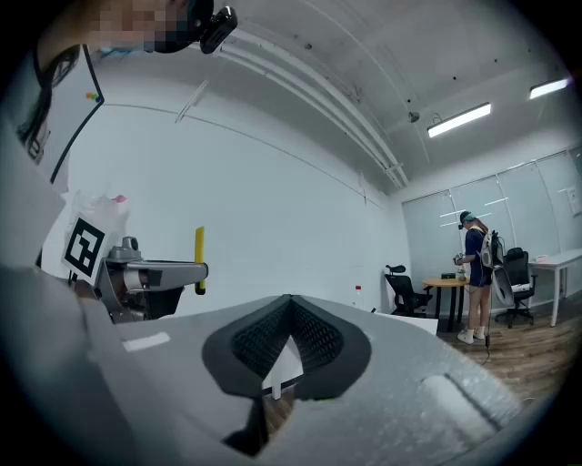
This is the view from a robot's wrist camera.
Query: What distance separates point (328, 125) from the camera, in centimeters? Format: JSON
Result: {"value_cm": 193.5}
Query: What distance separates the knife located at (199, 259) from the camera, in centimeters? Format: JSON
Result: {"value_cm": 17.2}
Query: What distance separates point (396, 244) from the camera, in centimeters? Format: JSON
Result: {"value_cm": 243.6}
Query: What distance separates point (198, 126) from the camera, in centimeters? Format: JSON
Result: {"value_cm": 80.1}
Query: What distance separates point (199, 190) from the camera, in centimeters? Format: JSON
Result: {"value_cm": 76.4}
